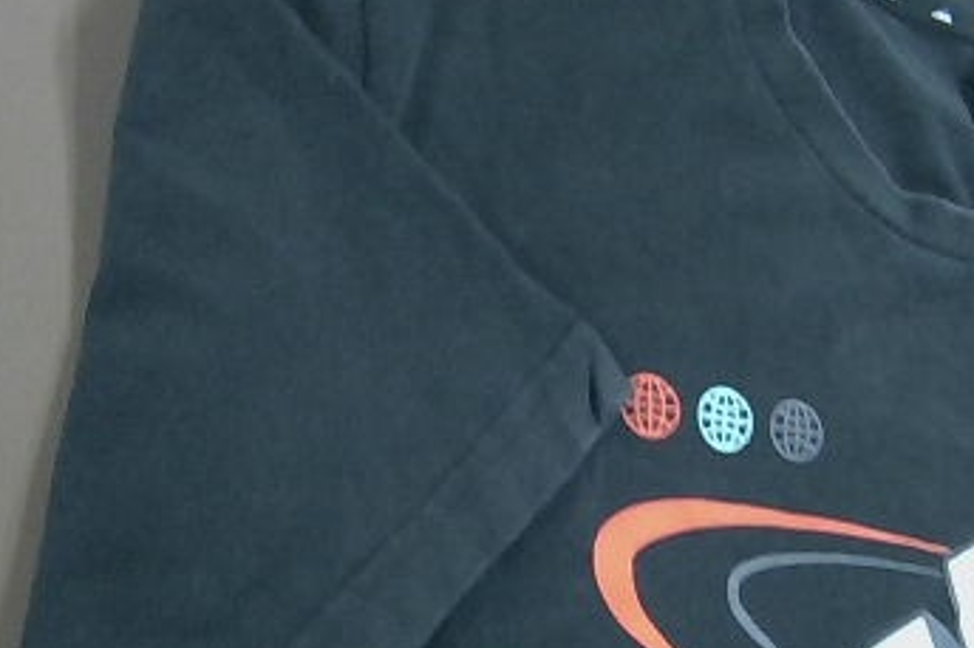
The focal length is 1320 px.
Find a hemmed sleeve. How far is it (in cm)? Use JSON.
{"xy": [327, 406], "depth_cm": 31.6}
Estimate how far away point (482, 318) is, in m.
0.339
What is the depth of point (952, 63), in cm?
42.3
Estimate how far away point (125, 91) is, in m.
0.309
